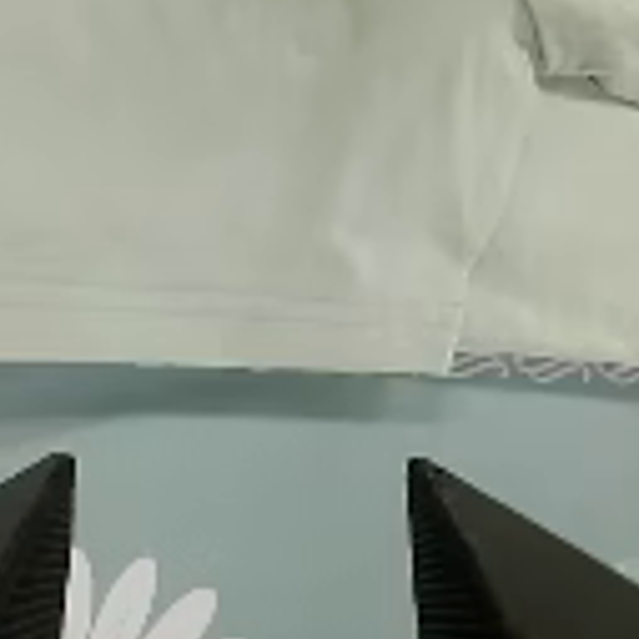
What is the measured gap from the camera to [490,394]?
382 millimetres

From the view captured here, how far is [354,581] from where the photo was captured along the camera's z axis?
36.0cm

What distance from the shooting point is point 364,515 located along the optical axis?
0.361 metres

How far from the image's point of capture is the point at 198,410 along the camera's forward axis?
332 millimetres

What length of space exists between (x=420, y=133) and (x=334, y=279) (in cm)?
5.2

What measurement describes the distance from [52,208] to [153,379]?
53 millimetres

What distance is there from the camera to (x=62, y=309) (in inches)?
12.26

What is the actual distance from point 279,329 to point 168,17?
91 mm

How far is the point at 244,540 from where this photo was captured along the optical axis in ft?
1.118

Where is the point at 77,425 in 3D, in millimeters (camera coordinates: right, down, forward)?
(-63, 28, 315)

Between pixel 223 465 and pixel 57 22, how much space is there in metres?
0.127

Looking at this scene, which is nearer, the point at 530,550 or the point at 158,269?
the point at 530,550

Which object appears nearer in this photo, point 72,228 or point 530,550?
point 530,550

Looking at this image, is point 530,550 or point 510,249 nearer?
point 530,550

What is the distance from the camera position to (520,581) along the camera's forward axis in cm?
9.2

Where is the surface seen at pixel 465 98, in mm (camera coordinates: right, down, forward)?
(44, -68, 370)

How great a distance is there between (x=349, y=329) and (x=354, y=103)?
0.216 ft

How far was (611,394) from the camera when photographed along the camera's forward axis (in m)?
0.407

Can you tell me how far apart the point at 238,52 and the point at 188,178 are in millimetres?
38

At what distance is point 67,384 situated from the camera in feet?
1.027

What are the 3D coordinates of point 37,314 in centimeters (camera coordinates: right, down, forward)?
(-7.2, -0.1, 30.8)
